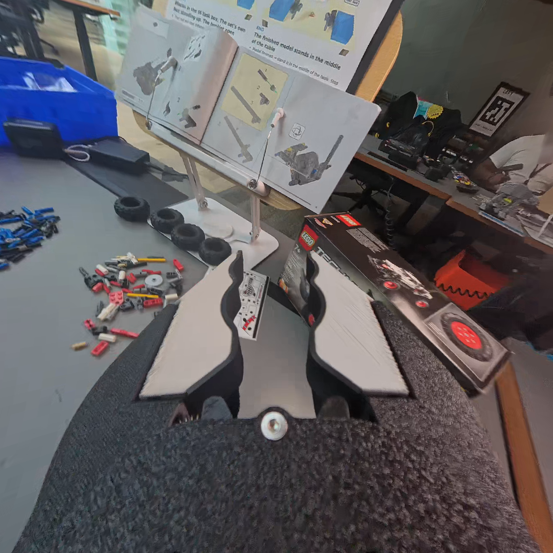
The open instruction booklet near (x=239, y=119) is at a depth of 12 in.
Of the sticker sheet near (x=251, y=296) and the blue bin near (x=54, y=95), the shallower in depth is the sticker sheet.
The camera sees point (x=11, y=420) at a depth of 8 in.
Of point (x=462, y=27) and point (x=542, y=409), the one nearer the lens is point (x=542, y=409).
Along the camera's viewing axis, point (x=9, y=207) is 15 in out.
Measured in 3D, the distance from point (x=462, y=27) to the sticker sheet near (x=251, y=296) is 147 in.
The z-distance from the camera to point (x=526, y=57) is 88 in.
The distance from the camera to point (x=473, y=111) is 101 in.
